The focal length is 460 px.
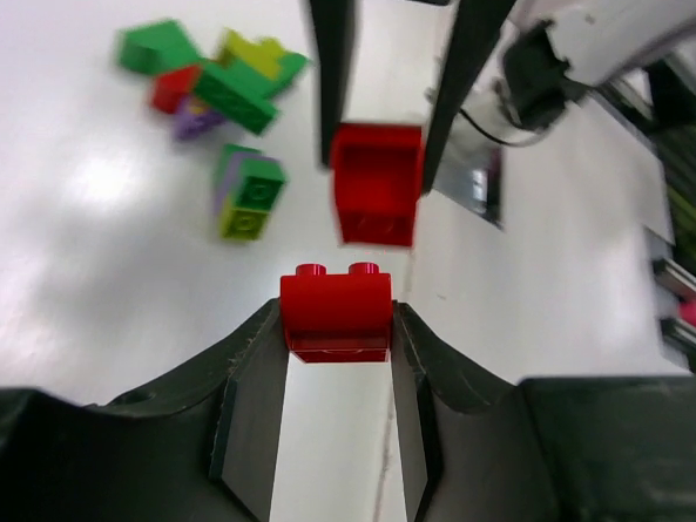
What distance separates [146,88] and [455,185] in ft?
1.102

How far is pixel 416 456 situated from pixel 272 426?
0.047 m

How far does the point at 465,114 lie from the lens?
51.5 cm

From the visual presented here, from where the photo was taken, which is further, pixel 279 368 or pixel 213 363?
pixel 279 368

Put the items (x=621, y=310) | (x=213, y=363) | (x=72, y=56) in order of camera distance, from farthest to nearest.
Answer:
(x=621, y=310)
(x=72, y=56)
(x=213, y=363)

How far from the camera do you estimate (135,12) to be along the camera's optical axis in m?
0.373

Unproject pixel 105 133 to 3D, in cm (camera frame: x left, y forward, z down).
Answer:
(17.5, 33.3, -9.2)

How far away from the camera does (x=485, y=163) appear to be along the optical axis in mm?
572

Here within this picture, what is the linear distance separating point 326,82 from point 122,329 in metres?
0.228

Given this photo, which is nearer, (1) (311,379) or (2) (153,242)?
(2) (153,242)

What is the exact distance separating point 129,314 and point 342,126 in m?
0.217

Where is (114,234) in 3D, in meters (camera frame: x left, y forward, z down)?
(0.160, 0.317, -0.019)

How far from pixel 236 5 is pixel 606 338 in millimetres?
612

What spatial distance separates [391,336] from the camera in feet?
0.449

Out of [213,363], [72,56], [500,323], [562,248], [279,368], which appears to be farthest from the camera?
[562,248]

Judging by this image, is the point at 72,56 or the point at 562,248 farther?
the point at 562,248

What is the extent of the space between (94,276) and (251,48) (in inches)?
7.98

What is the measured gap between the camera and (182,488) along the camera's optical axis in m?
0.062

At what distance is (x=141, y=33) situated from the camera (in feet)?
1.105

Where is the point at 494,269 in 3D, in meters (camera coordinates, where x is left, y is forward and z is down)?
(-0.171, 0.530, 0.009)

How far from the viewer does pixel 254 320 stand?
0.125 metres

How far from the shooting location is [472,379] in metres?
0.082

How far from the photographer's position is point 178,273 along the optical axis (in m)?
0.334
